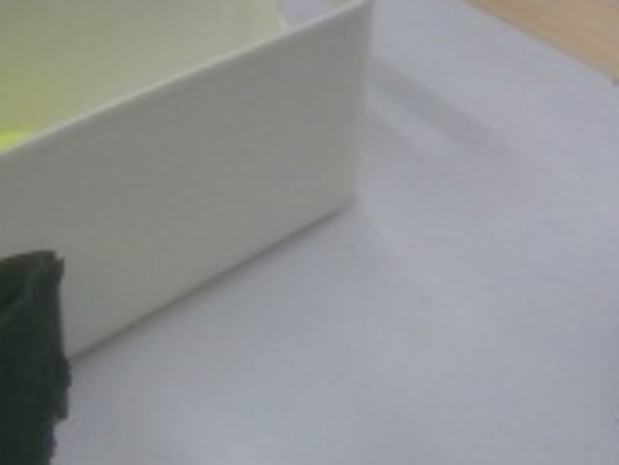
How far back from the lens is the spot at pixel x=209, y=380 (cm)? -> 26.2
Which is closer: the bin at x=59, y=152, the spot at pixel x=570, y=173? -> bin at x=59, y=152
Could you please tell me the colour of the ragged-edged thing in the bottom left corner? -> Very dark green or black
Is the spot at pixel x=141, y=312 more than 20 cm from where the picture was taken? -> Yes
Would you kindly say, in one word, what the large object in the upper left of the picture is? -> Box
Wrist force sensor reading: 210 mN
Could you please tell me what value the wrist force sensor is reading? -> 210 mN
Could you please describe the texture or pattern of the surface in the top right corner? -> Light wood grain
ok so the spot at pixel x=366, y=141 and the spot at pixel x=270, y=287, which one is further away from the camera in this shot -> spot at pixel x=366, y=141
